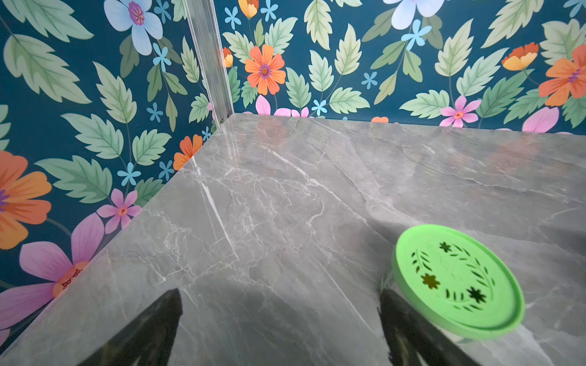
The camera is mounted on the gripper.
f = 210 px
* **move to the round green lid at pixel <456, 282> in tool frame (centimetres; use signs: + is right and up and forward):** 11, -2, 3
